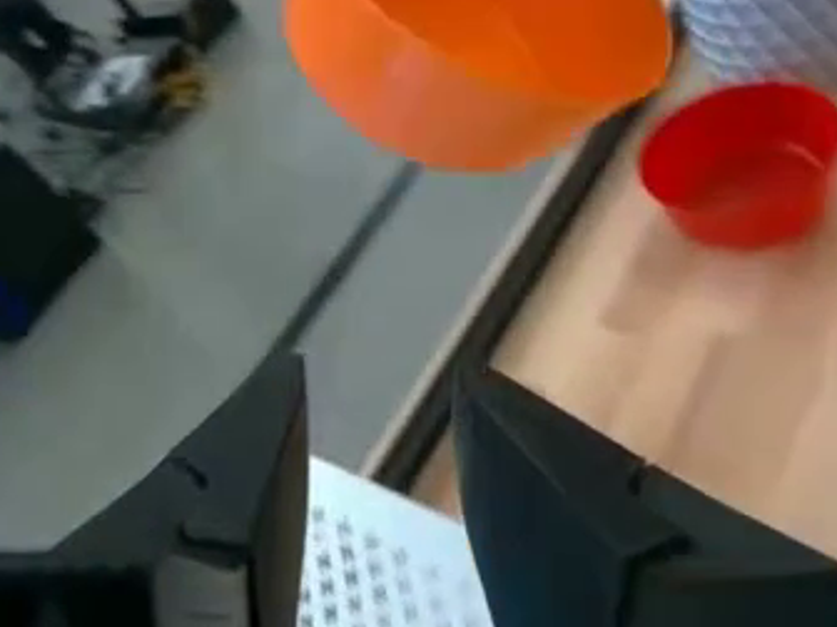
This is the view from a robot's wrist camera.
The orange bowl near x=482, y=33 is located 19.4 cm from the end effector's fingertips.
